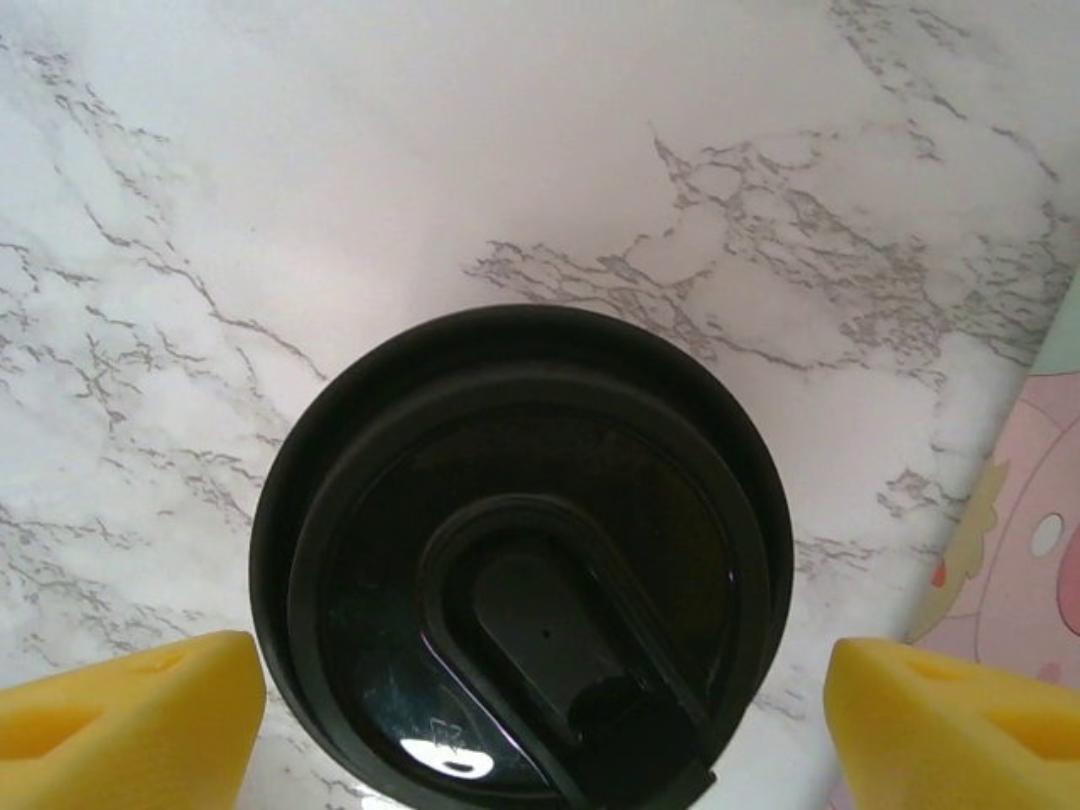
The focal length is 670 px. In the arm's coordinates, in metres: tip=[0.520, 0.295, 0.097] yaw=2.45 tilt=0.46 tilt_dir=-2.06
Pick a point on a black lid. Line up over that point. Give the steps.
Black lid: pixel (523, 539)
Spot straight below the gripper: (549, 648)
Error right in the picture ≈ -0.003 m
Error up in the picture ≈ 0.017 m
Picture right, in the arm's axes = (cos(yaw), sin(yaw)) = (cos(2.45), sin(2.45)) = (-0.770, 0.638)
Picture up, in the arm's axes = (-sin(yaw), cos(yaw)) = (-0.638, -0.770)
Move = error right * picture right + error up * picture up = -0.003 * (-0.770, 0.638) + 0.017 * (-0.638, -0.770) = (-0.009, -0.015) m
New position = tip + move = (0.520, 0.295) + (-0.009, -0.015) = (0.511, 0.280) m
Distance to move = sqrt((-0.009)^2 + (-0.015)^2) = 0.017 m
Already lined up (within 0.02 m)? 0.017 < 0.02, so yes
